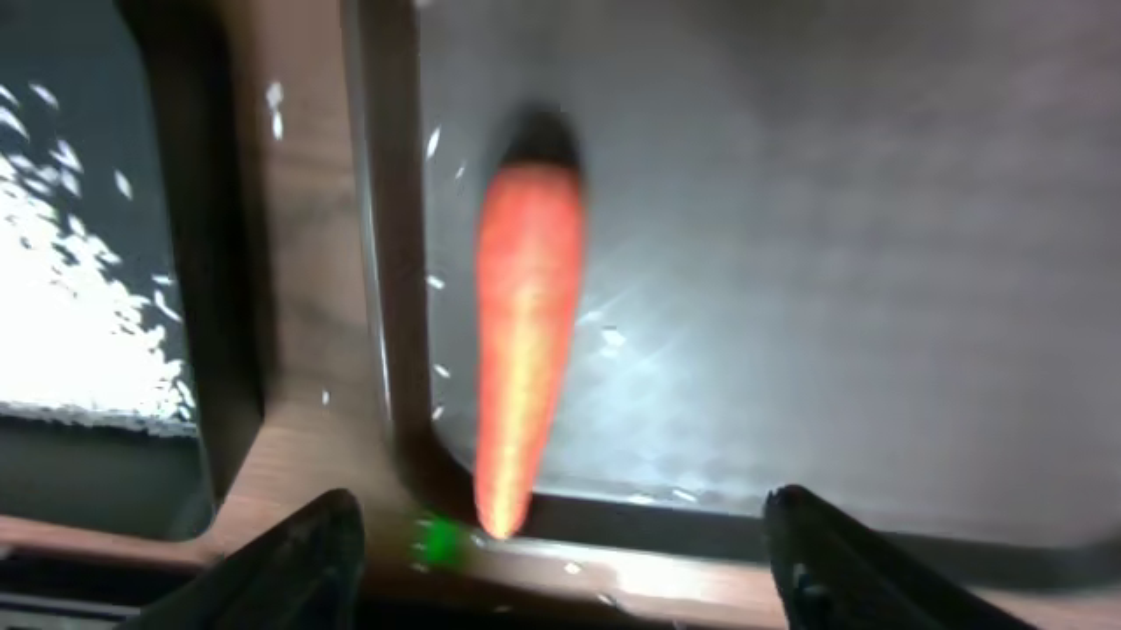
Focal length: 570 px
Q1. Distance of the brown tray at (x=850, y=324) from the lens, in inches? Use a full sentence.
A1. The range from the camera to the brown tray at (x=850, y=324) is 7.1 inches.

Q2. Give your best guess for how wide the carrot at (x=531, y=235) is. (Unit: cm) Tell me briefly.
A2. The carrot at (x=531, y=235) is approximately 2.6 centimeters in width.

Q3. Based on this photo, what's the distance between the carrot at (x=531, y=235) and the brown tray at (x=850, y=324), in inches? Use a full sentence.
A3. The direct distance between the carrot at (x=531, y=235) and the brown tray at (x=850, y=324) works out to 4.2 inches.

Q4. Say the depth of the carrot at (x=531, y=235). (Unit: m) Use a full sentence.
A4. In camera coordinates, the carrot at (x=531, y=235) has a depth of 0.153 meters.

